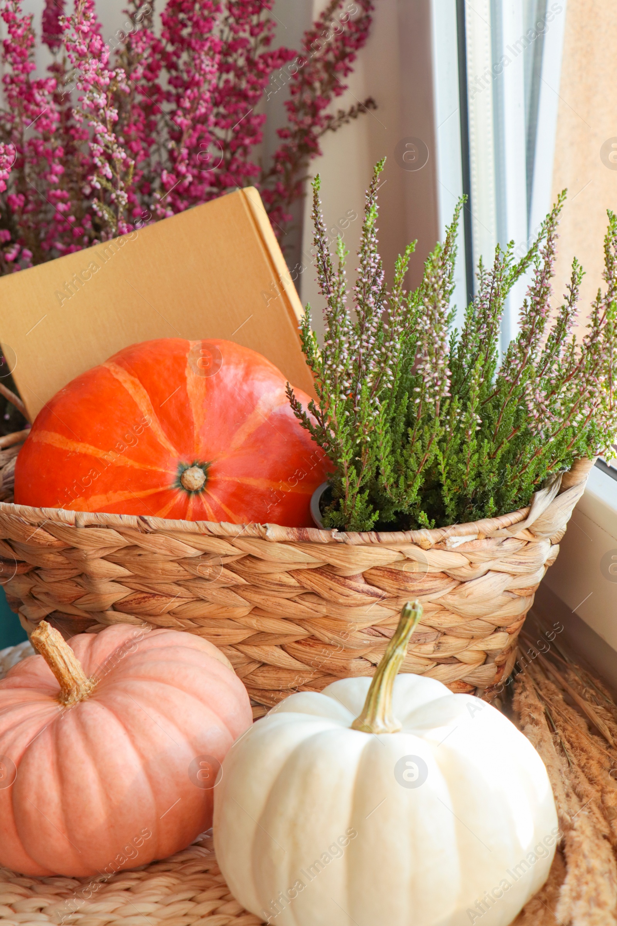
Estimate the real-world distance between the orange pumpkin at (173, 438) and the pumpkin stem at (386, 677). Use cm. A rough figure will do.
Answer: 21cm
Say the depth of the pumpkin stem at (386, 677). Use cm. A rough figure will do.
Answer: 44cm
The spot at (577, 154): how much farther than the spot at (247, 564)? Use cm. A rough figure will do.
Answer: 15cm
The orange pumpkin at (173, 438): how much farther than the pink pumpkin stem at (62, 664)? Use cm. A rough figure will do.
Answer: 10cm
Give the depth of the spot at (516, 391) relative to the camera. Use cm. A rough figure will do.
Answer: 52cm
